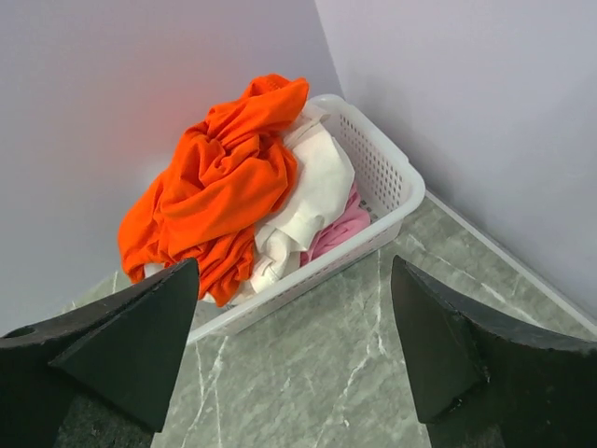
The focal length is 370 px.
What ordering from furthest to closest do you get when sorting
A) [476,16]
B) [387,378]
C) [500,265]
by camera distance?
1. [500,265]
2. [387,378]
3. [476,16]

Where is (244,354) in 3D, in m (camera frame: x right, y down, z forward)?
(-0.081, 0.174, 0.481)

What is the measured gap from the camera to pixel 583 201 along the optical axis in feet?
1.060

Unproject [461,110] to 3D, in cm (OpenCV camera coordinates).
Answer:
(16.9, -12.1, 39.6)

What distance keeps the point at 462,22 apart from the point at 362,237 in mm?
221

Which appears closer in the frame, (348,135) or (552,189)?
(552,189)

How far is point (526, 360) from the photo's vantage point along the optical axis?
57mm

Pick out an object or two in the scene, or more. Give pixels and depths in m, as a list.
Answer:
- pink t-shirt (341,228): 0.473 m
- white slatted basket (382,178): 0.488 m
- cream-white t-shirt (313,187): 0.408 m
- bright orange t-shirt (219,182): 0.360 m

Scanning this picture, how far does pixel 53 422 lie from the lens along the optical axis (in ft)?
0.222

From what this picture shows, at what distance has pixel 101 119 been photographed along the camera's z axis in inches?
19.22

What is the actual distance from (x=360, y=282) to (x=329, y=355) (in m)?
0.101

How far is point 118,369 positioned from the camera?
0.288ft

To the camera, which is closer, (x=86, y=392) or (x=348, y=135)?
(x=86, y=392)

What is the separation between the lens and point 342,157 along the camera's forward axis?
1.406 ft

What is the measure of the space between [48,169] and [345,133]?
1.376 feet

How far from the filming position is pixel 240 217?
0.376m

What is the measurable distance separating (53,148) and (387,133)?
18.87 inches

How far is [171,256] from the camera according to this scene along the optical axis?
16.42 inches
